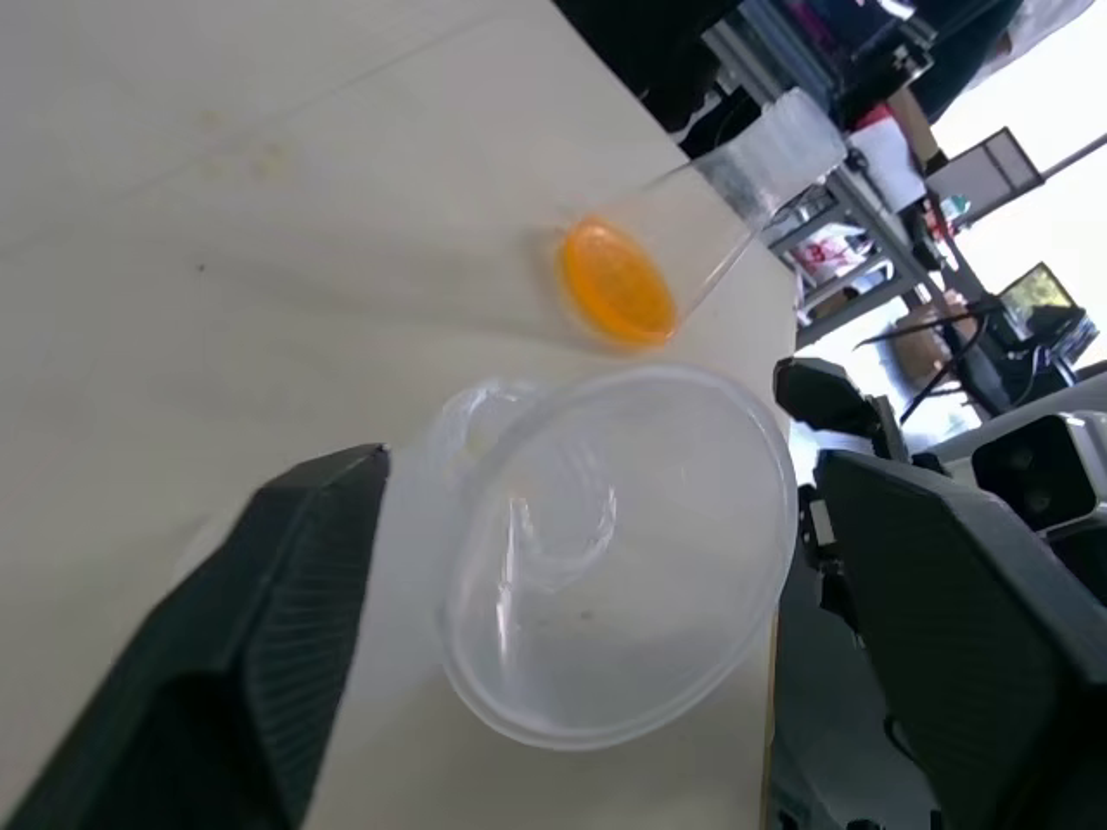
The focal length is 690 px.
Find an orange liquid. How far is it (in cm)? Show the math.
Pixel: (616, 286)
Opposite edges: (567, 238), (667, 338)
Apparent span = √((667 − 567)² + (338 − 238)²) = 141 px
Physical span ≈ 7.8 cm
Distance = focal length × physical span / apparent span = 690 × 7.8 / 141 = 38.2 cm
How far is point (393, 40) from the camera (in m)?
0.36
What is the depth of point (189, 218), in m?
0.24
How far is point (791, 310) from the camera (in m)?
0.53
